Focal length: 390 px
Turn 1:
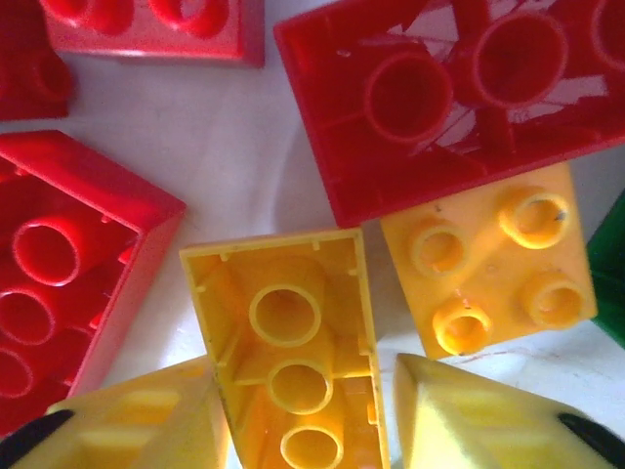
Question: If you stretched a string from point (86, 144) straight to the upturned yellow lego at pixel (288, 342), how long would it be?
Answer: approx. 2.5 inches

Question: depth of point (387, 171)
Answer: approx. 2.4 inches

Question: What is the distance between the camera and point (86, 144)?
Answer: approx. 3.3 inches

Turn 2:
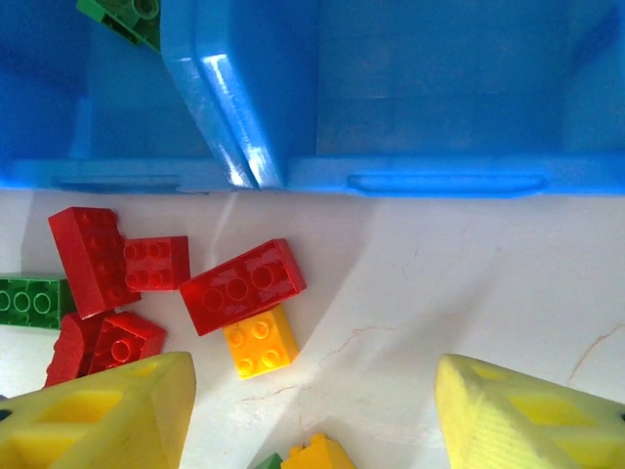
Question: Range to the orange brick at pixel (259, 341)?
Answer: approx. 8.2 inches

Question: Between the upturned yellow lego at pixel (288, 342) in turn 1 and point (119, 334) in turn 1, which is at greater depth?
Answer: point (119, 334) in turn 1

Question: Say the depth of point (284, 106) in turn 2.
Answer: approx. 6.3 inches

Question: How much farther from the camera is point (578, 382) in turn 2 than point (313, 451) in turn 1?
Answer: 4.1 inches

